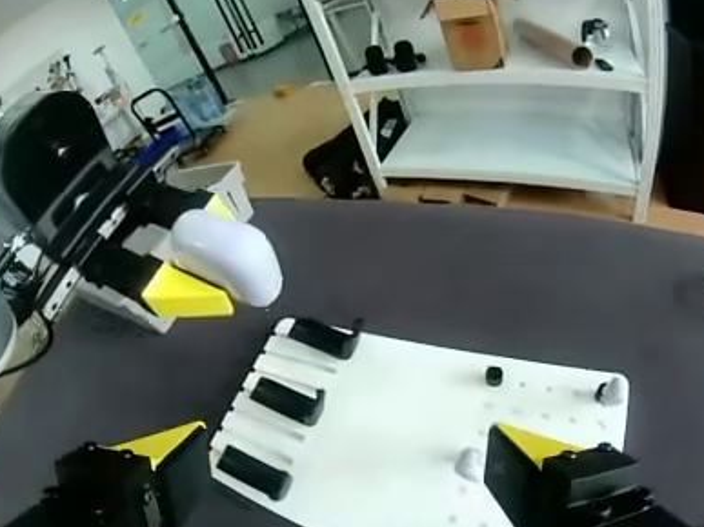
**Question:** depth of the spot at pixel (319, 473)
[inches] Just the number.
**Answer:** 9.4

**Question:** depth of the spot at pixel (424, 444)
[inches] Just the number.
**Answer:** 9.1

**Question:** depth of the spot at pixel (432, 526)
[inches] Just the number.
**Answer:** 7.5

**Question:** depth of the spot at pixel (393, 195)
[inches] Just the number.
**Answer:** 66.5

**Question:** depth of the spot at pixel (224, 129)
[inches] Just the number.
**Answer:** 130.5

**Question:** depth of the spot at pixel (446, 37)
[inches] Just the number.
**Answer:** 41.3

